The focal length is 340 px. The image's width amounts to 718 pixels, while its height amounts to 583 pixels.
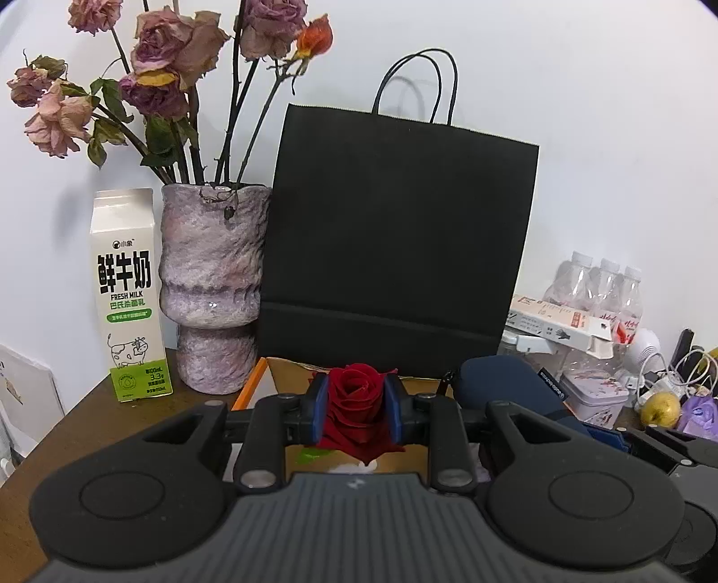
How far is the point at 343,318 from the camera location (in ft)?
1.083

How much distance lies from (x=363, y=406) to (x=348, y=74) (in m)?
0.392

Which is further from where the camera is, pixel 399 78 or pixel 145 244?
pixel 399 78

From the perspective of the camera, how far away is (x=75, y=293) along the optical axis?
0.443 m

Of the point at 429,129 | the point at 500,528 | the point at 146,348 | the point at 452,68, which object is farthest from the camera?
the point at 452,68

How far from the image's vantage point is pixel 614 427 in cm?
35.9

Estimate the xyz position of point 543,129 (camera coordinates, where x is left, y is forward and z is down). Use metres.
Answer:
(-0.256, 0.364, -0.232)

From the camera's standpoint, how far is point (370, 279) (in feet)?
1.050

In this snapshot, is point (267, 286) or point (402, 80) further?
point (402, 80)

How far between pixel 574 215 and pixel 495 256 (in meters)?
0.220

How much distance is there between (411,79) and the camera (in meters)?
0.354

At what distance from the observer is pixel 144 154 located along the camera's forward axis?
0.865 feet

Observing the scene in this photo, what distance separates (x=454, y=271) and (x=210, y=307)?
0.243m

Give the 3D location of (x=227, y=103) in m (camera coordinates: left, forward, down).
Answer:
(0.171, 0.363, -0.257)

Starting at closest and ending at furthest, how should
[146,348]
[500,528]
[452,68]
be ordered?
1. [500,528]
2. [146,348]
3. [452,68]

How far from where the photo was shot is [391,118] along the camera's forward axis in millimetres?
281

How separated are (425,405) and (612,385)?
434mm

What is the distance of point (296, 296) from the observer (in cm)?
32.6

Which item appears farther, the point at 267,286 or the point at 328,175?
the point at 267,286

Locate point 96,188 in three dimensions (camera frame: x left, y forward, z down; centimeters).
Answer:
(41.2, 39.0, -17.4)

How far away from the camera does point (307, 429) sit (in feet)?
0.304

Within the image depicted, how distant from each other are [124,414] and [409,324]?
32.8cm
